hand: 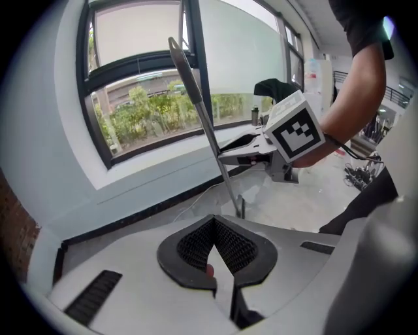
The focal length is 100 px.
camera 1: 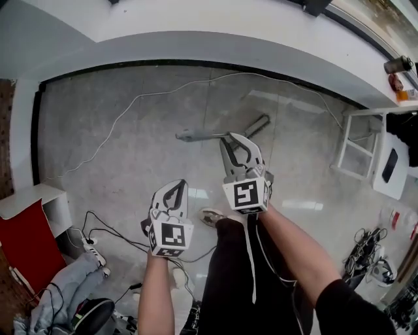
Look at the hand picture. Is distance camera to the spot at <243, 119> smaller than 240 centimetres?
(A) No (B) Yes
(B) Yes
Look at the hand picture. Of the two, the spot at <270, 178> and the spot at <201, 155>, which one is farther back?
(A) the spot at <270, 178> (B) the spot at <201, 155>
(A) the spot at <270, 178>
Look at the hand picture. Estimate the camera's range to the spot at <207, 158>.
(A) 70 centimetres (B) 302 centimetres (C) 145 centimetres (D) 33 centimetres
(A) 70 centimetres
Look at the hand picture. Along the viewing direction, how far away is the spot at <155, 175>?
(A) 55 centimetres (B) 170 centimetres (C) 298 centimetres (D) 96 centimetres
(A) 55 centimetres
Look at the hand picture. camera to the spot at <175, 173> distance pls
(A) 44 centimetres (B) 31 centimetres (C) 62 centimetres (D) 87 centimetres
(C) 62 centimetres
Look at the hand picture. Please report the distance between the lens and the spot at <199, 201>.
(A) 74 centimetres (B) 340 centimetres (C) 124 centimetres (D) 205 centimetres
(A) 74 centimetres
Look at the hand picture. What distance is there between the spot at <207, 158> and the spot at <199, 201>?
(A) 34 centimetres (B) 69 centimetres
(A) 34 centimetres
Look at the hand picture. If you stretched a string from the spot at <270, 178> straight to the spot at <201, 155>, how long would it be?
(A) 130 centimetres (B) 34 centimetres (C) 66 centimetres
(C) 66 centimetres
